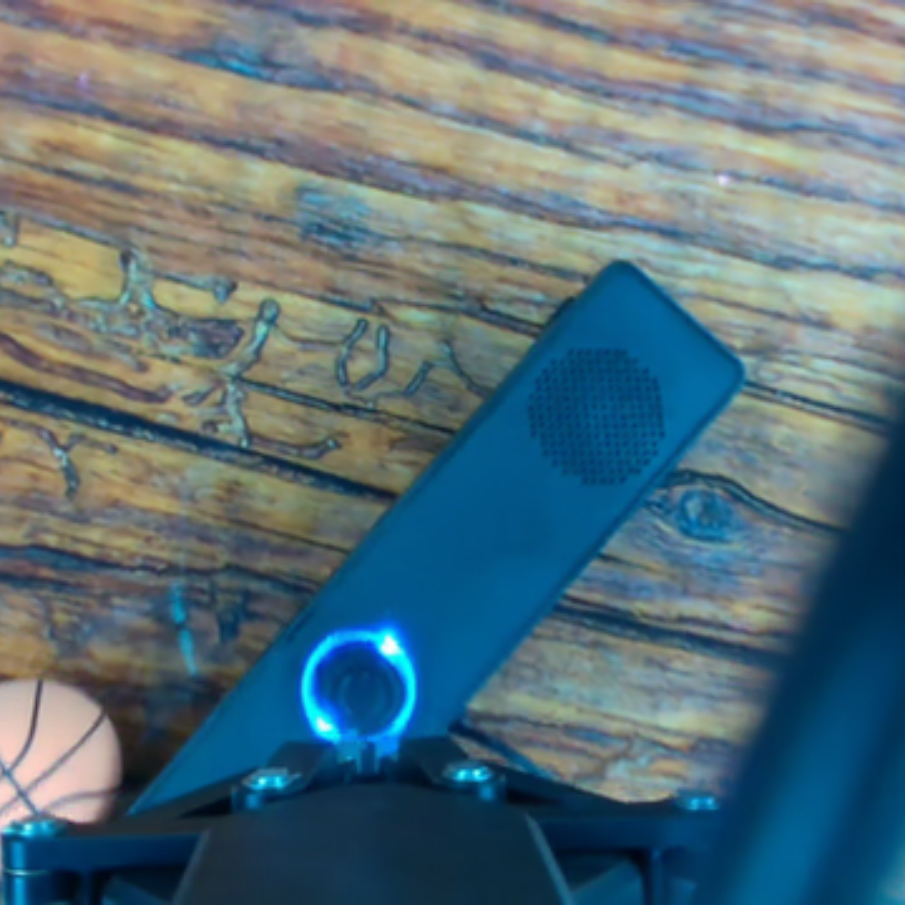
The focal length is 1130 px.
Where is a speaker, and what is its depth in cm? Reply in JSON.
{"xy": [463, 564], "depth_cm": 35.9}
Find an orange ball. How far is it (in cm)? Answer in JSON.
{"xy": [23, 762], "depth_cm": 34.6}
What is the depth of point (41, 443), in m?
0.397
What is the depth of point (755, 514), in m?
0.426
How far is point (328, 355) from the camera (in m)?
0.407
